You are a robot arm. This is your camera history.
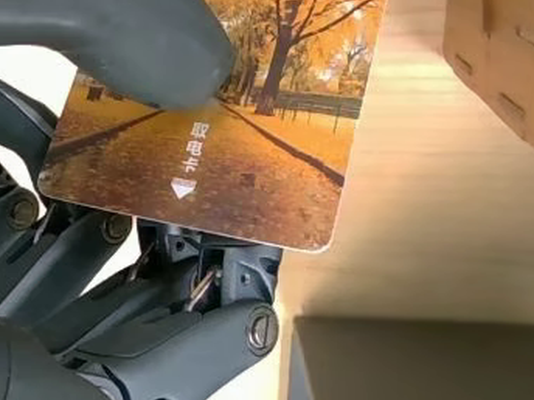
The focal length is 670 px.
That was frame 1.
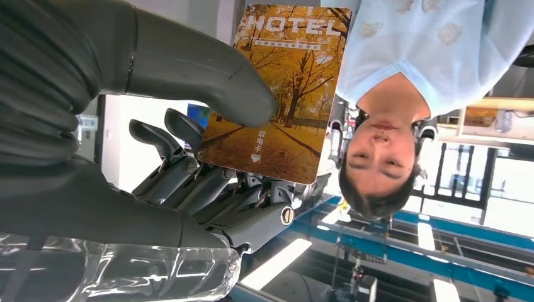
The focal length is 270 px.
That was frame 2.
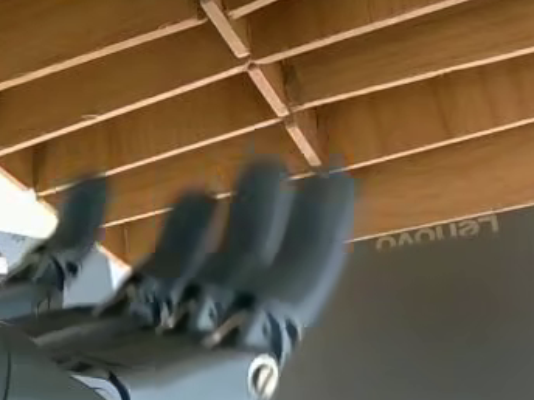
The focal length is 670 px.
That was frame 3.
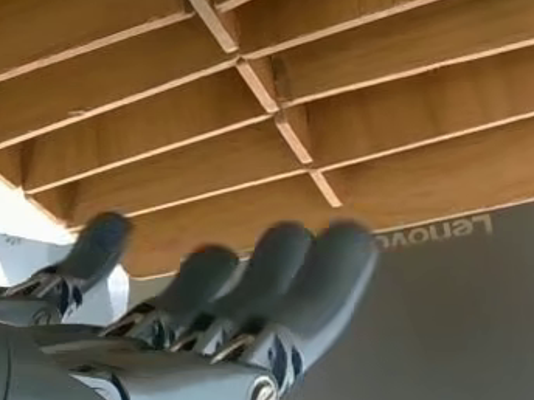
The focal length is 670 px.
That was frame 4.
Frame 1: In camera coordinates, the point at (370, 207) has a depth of 37.5 centimetres.
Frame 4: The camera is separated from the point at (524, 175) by 22.1 centimetres.
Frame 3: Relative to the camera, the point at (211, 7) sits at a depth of 17.0 centimetres.
